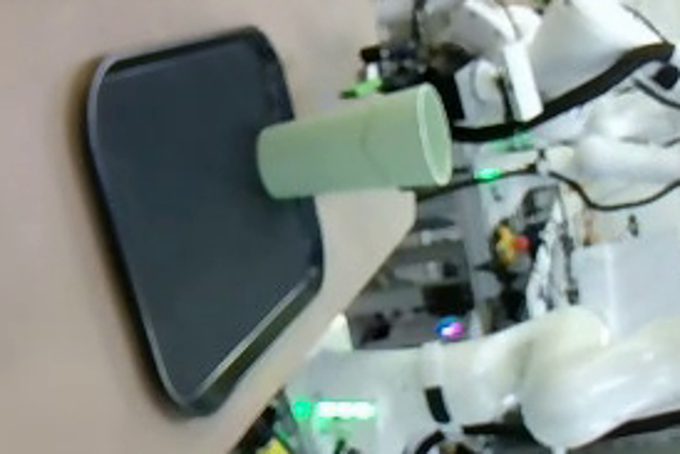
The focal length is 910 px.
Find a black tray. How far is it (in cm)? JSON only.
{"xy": [217, 261], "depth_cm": 71.5}
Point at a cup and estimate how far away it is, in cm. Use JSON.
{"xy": [388, 142], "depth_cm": 74.9}
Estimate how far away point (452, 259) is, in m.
2.84
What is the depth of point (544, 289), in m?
2.71
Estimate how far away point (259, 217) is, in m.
0.80
